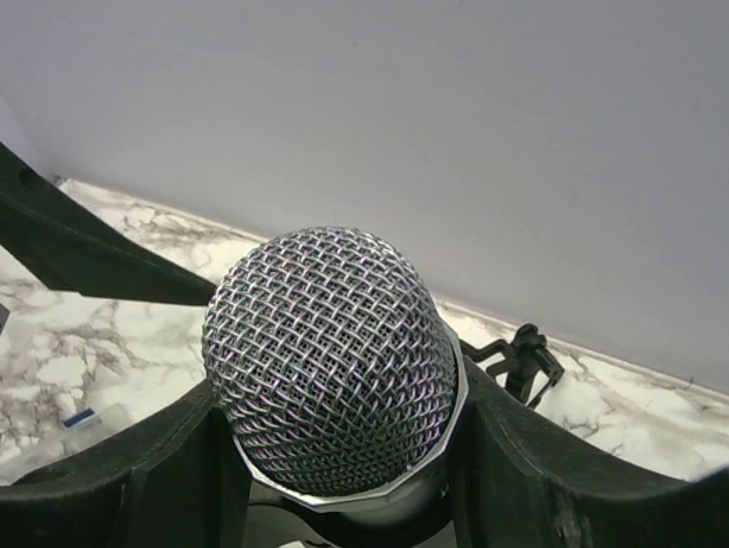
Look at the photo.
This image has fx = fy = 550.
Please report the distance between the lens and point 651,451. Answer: It's about 47.6 centimetres away.
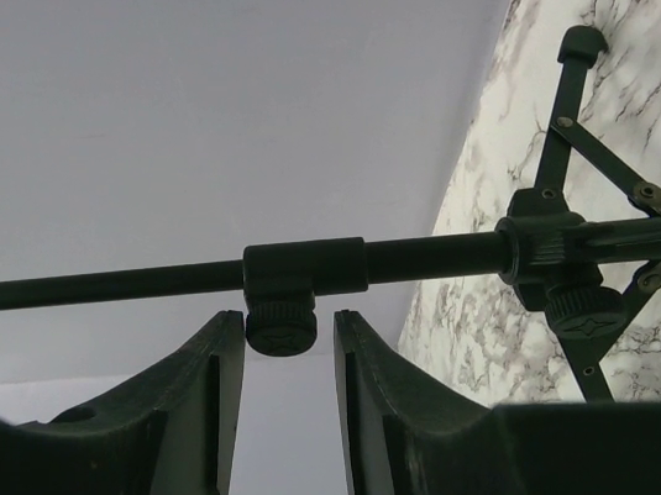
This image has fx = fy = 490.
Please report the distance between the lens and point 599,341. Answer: It's about 18.0 centimetres away.
